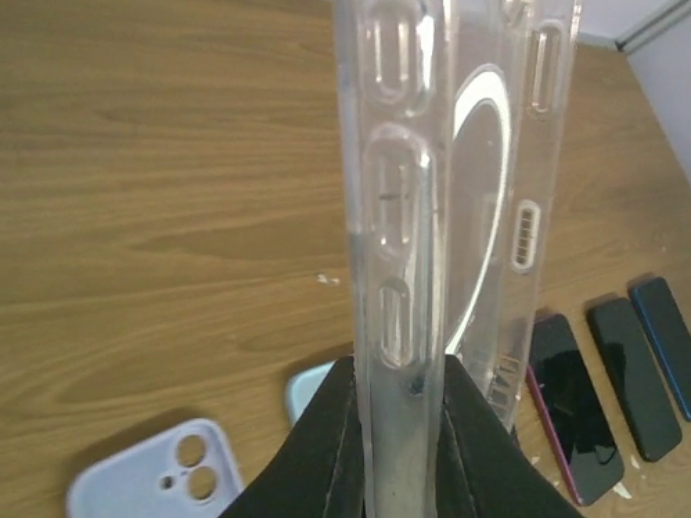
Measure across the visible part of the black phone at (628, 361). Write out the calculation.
True span ~ 14.7 cm
Edge pixels: (606, 303), (664, 454)
Span in the image = sqrt((664 - 606)**2 + (454 - 303)**2) = 162 px
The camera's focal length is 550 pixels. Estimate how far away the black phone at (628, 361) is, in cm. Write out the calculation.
Depth = focal length * true span / span in the image = 550 * 14.7 / 162 = 49.9 cm
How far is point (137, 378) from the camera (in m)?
0.294
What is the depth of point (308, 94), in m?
0.446
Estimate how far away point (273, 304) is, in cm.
35.6
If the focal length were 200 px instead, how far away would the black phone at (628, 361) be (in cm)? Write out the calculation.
Depth = focal length * true span / span in the image = 200 * 14.7 / 162 = 18.1 cm
